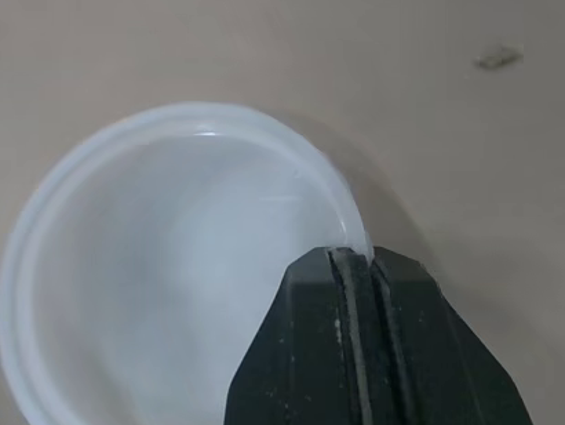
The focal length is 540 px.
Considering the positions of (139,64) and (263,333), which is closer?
(263,333)

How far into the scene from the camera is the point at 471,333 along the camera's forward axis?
0.068 meters

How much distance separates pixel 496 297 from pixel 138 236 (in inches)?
2.88

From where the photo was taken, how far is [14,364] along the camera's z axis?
0.099 meters

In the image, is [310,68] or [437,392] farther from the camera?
[310,68]

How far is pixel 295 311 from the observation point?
70 millimetres

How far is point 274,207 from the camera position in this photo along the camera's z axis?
0.106m

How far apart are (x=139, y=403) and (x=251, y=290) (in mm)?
30

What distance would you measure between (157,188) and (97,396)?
0.041 metres

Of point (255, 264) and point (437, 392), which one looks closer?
point (437, 392)

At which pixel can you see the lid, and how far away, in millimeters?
[137, 294], 111 millimeters

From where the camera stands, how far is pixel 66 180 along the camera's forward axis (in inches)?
4.15

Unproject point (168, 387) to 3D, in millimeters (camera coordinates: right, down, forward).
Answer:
(-22, 34, 107)

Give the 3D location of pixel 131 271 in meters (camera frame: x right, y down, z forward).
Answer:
(-0.030, 0.012, 0.111)

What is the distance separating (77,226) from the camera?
0.349 feet

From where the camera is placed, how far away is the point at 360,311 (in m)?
0.071

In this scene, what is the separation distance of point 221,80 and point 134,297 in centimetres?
4.9

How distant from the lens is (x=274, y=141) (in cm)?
10.3
